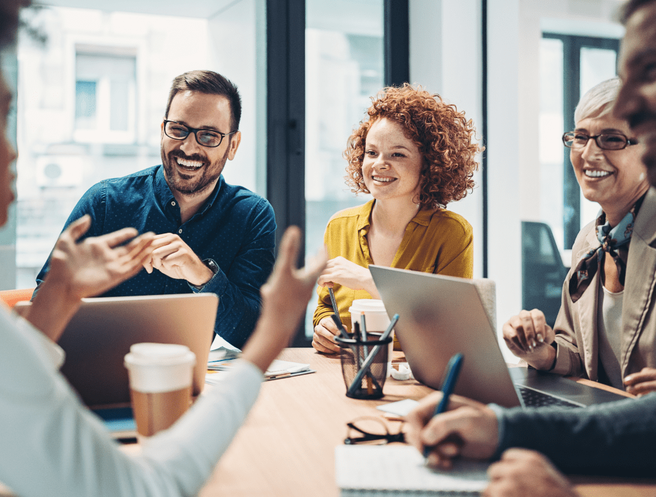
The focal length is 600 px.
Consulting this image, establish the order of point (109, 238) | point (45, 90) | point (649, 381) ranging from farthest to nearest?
1. point (45, 90)
2. point (649, 381)
3. point (109, 238)

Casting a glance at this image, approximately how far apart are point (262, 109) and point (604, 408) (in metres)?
2.60

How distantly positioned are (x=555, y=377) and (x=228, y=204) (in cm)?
135

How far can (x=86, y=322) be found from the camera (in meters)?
1.14

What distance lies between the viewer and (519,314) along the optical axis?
5.38 feet

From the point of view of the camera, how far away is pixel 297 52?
128 inches

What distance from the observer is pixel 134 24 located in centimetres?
305

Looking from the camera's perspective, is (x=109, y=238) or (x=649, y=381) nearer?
(x=109, y=238)

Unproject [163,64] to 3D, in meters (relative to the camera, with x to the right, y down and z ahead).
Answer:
(-0.84, -0.94, 3.09)

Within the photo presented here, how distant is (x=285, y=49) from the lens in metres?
3.24

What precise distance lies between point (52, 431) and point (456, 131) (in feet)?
6.74

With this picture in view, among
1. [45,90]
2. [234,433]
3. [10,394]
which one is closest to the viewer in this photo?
[10,394]

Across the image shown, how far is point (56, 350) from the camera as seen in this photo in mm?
1024

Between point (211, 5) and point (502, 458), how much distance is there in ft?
9.58

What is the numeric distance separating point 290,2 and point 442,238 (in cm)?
176

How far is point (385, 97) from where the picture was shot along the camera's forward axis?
2.42 meters

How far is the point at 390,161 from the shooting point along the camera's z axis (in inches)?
89.6

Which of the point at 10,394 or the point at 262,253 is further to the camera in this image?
the point at 262,253

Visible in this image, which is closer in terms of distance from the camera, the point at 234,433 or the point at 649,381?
the point at 234,433

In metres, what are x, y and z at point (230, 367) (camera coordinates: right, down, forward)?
(-0.25, 0.30, 1.55)

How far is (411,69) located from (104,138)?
177 centimetres

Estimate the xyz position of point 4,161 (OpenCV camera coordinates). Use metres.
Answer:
(-0.41, -0.11, 0.77)

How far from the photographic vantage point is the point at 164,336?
3.91ft
